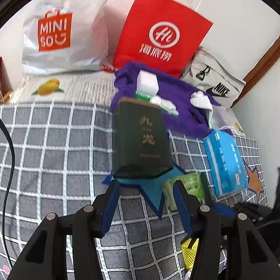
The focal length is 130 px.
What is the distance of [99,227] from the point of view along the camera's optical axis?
0.200ft

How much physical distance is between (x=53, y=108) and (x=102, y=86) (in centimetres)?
14.4

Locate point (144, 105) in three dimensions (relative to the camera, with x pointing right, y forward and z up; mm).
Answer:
(8, 219, 59)

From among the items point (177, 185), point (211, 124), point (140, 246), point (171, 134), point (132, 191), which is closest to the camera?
point (177, 185)

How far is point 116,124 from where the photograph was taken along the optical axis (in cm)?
20.5

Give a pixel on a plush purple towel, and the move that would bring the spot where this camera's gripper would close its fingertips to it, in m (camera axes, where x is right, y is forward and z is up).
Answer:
(182, 114), offset (0.110, 0.215, 0.116)

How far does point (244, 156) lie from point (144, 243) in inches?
18.40

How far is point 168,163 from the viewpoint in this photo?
0.18 metres

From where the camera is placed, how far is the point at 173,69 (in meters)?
0.38

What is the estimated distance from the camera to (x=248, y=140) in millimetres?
428

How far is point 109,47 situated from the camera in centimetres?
34.2

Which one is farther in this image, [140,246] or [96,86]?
[96,86]

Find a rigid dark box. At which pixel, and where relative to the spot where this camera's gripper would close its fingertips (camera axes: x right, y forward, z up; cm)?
[141,138], offset (-0.4, 5.3, 4.7)

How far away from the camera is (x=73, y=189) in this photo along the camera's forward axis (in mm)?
166

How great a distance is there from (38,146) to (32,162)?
0.03 m

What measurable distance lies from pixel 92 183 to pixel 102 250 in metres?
0.10

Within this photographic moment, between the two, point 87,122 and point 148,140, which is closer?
point 148,140

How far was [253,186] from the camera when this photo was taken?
1.034ft

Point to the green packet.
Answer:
(143, 97)

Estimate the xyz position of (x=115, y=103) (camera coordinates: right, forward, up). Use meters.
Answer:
(-0.043, 0.226, 0.065)
